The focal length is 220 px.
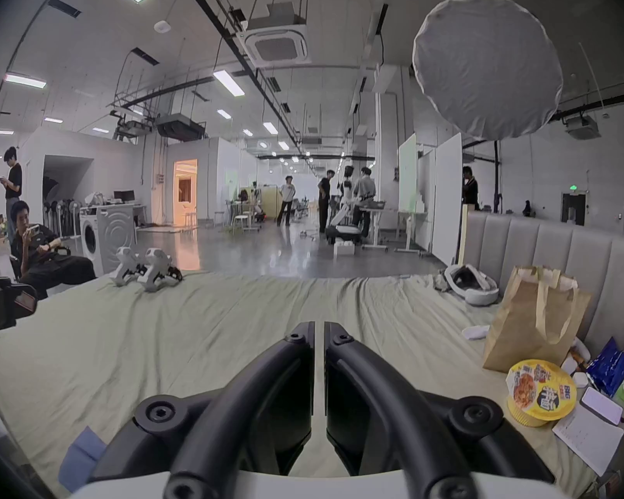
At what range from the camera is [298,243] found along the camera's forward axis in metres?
4.49

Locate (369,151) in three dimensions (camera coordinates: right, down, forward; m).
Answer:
(1.944, -3.276, 6.763)

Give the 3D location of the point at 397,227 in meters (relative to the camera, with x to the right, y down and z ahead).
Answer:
(1.960, -0.484, 4.774)

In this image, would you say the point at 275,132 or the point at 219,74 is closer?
the point at 219,74

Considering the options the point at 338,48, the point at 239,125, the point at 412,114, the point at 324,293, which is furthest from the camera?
the point at 239,125

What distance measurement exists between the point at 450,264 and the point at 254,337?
2791mm

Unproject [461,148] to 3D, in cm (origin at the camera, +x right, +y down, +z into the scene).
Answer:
(182.6, -121.6, 210.0)

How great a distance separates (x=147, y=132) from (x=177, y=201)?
2.71m

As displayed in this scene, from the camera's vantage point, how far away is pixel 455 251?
2418 millimetres

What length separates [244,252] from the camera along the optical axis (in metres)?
3.80

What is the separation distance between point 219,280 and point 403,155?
14.441ft

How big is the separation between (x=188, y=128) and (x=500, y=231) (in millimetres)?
7760

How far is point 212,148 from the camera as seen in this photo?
6406 mm

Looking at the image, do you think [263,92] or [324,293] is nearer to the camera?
[324,293]

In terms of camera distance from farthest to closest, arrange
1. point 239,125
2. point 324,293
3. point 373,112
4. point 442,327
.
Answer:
point 239,125 > point 373,112 > point 324,293 > point 442,327

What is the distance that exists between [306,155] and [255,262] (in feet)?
16.25

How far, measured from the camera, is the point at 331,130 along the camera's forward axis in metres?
7.03

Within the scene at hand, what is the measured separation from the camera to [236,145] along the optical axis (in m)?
7.11

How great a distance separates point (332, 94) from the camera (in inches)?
237.55

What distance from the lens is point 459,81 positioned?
729 mm

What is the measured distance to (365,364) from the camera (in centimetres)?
7.0

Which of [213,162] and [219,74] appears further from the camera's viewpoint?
[213,162]

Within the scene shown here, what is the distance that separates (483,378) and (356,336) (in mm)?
364
